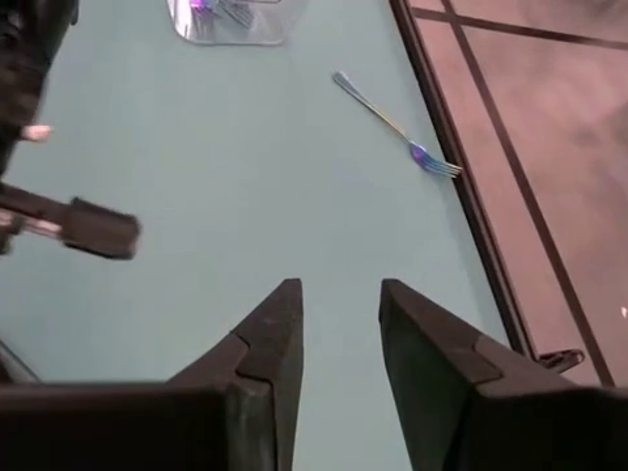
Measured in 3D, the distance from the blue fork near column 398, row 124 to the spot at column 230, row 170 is 24 cm.
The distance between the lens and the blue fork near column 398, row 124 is 57 cm.
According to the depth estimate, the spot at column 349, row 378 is 41 cm from the camera.
